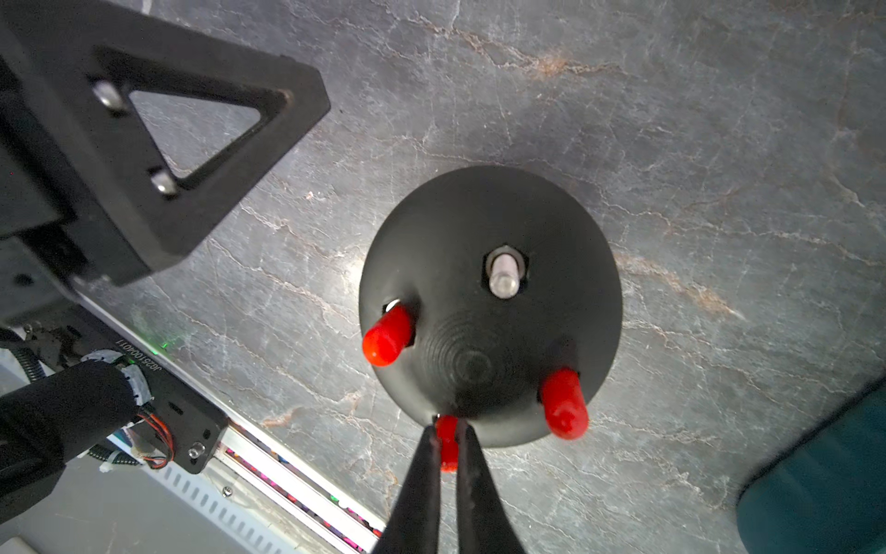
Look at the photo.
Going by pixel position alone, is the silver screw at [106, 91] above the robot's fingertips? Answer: yes
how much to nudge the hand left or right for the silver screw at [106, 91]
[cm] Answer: left 8.7 cm
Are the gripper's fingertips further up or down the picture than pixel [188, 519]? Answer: up
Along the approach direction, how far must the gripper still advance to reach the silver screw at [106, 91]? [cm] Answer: 2.6 cm
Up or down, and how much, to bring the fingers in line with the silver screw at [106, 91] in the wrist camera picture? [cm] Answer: up 9.0 cm
